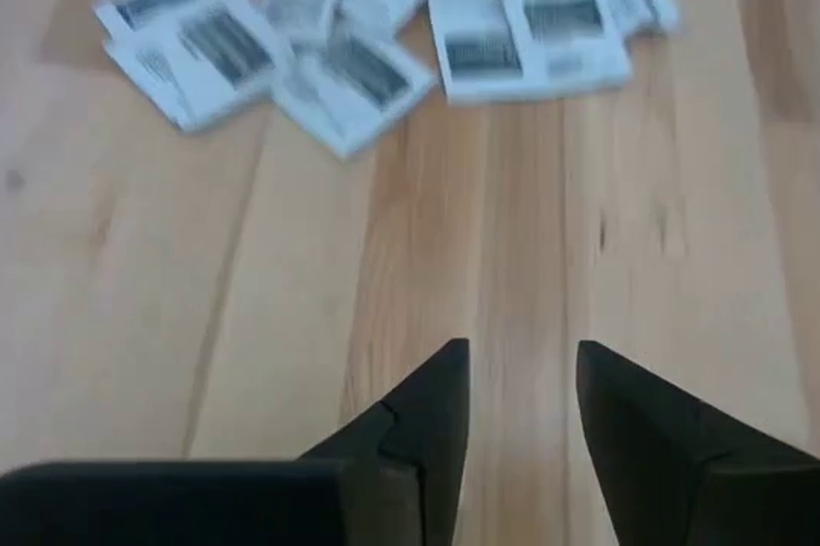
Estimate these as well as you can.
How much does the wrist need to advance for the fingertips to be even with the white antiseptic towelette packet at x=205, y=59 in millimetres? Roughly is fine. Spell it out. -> One hundred eighteen millimetres.
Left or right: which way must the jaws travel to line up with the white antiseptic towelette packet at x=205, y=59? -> Left.
